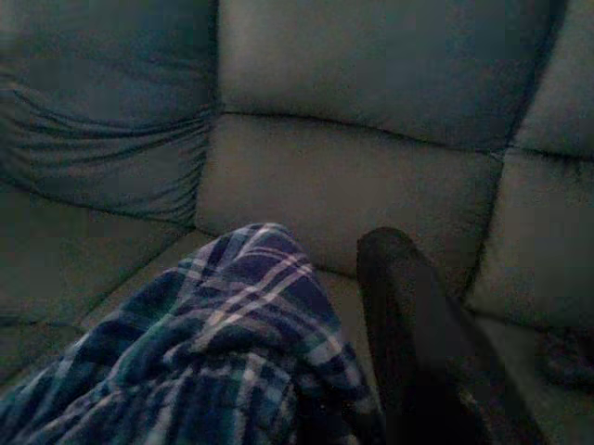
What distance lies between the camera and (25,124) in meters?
0.746

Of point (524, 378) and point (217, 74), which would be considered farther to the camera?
point (217, 74)

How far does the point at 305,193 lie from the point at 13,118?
62.0 cm

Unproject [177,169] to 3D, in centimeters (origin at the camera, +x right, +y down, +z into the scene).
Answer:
(-23.8, -9.7, 74.1)

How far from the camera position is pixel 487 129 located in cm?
59.4

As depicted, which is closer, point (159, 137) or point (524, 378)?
point (524, 378)

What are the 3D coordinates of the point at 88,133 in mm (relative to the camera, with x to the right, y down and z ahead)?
(-408, -166, 724)

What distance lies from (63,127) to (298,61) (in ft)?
1.574

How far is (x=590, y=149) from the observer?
21.62 inches

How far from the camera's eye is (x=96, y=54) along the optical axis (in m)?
0.666

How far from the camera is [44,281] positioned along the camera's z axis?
0.571 m

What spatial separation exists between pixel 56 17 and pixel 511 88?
0.767 metres

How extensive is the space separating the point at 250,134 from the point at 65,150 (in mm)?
371

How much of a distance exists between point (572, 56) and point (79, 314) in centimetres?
77.2

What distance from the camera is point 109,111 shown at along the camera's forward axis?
0.709 metres

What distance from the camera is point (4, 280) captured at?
56.6cm

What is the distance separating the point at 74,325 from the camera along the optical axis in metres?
0.516

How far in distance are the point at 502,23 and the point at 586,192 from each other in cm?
27.6

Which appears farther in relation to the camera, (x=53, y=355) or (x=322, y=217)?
(x=322, y=217)

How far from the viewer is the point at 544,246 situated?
0.563 m

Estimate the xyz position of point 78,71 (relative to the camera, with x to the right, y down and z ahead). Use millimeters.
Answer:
(-405, -270, 685)
